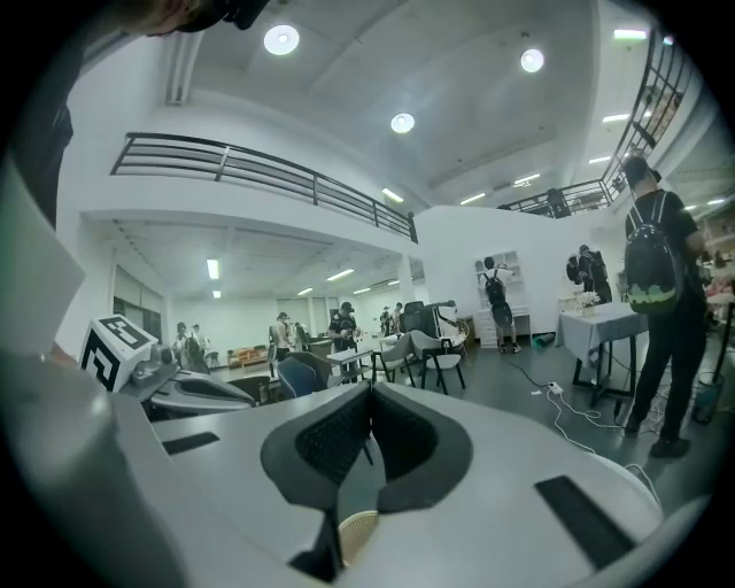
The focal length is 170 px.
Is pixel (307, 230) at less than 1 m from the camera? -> No.
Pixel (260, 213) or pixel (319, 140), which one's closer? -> Pixel (260, 213).
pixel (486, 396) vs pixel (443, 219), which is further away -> Pixel (443, 219).
